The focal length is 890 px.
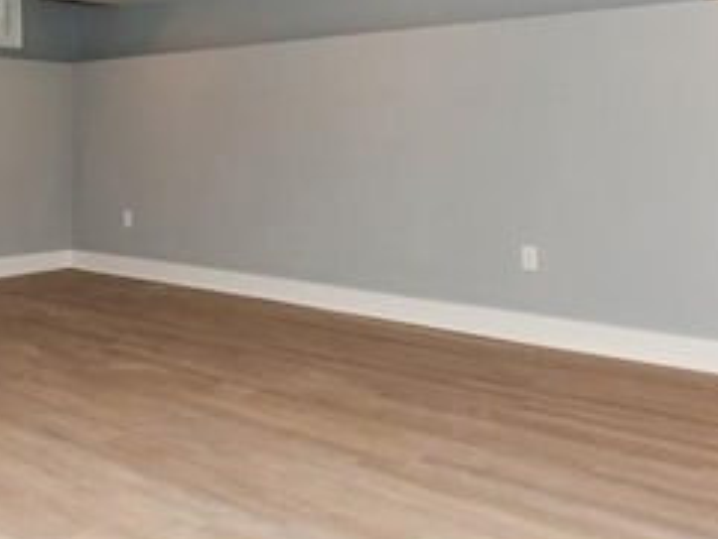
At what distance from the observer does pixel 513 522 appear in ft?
9.29

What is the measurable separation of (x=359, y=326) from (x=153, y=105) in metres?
2.60

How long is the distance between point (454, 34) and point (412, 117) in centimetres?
55

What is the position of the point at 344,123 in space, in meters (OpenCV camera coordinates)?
(-0.12, -0.95, 5.75)

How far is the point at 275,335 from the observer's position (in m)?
5.19

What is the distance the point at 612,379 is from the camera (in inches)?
177

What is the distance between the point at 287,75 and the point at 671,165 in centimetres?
252

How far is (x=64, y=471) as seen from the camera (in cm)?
300

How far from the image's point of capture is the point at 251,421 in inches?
144

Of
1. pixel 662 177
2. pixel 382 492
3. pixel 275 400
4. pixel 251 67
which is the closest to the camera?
pixel 382 492

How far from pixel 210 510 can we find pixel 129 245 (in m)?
4.58

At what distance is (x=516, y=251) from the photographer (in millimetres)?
5180

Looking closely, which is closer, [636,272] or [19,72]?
[636,272]

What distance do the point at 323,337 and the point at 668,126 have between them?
210cm

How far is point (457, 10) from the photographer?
5.60 metres

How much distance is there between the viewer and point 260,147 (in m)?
6.17

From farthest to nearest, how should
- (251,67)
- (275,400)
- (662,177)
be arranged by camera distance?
1. (251,67)
2. (662,177)
3. (275,400)

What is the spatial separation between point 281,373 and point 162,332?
3.63 ft

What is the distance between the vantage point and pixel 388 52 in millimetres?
5506

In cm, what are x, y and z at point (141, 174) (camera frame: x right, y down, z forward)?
(-175, -76, 689)

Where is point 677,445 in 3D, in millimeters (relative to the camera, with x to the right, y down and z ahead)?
(1129, 621, 3599)

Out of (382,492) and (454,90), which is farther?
(454,90)

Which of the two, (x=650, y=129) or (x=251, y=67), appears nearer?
(x=650, y=129)
